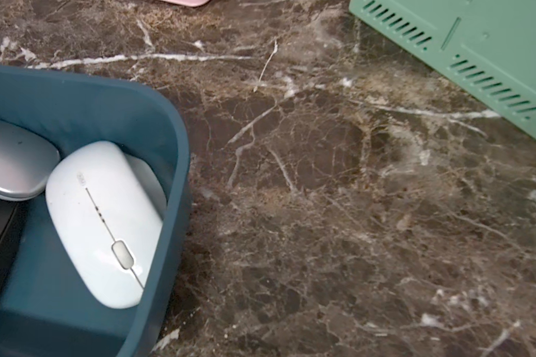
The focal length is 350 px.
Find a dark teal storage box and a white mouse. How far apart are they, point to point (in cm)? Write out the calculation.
Dark teal storage box: pixel (59, 346), depth ≈ 21.1 cm
White mouse: pixel (104, 215), depth ≈ 20.5 cm
Offset across the image ≈ 8.0 cm
Depth offset = 21.1 - 20.5 = 0.6 cm
Total distance = √(offset across the image² + depth offset²) = √(8.0² + 0.6²) = 8.0 cm
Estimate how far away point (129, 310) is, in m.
0.21
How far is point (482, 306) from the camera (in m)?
0.20
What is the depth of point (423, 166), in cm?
23.4
